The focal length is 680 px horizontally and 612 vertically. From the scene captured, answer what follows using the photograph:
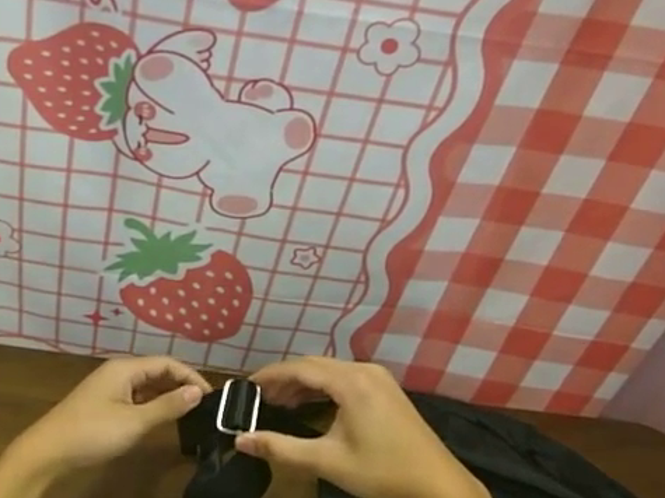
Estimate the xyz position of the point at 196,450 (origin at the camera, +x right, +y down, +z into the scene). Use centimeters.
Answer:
(-11.9, 19.7, 58.7)

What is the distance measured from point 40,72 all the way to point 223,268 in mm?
252

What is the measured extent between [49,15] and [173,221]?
217mm

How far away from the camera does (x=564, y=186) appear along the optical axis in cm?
63.6

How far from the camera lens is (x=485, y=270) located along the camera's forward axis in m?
0.677

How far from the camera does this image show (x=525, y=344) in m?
0.734

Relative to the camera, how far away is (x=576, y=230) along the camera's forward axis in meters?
0.661

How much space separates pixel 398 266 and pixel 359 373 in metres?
0.226

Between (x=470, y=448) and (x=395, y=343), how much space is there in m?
0.130

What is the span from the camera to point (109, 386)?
0.468 metres

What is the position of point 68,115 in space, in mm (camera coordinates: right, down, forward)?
(-216, -123, 528)

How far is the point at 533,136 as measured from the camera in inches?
23.87

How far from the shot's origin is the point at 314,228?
615 mm

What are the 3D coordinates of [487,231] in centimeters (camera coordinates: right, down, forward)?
(13.4, -1.8, 65.3)

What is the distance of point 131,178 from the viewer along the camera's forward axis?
0.568 m

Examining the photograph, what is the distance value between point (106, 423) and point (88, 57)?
30.7 cm

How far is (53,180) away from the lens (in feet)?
1.837
